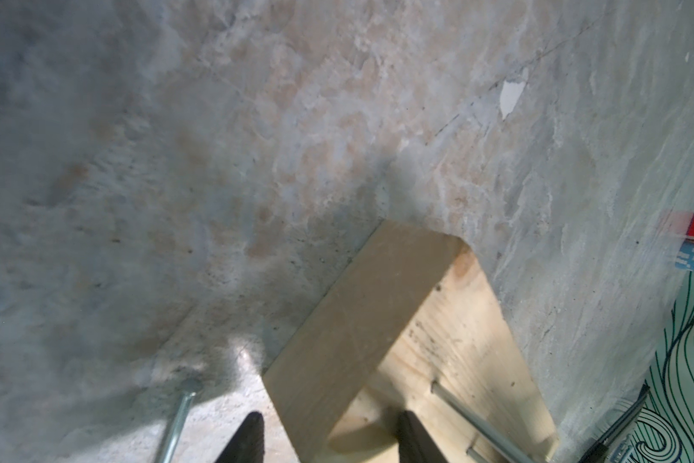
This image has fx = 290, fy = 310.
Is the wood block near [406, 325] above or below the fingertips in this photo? above
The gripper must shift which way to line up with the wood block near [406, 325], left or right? right
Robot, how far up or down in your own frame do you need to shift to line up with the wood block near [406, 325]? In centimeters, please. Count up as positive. +3.3
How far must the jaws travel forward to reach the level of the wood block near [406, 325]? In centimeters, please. 0.5
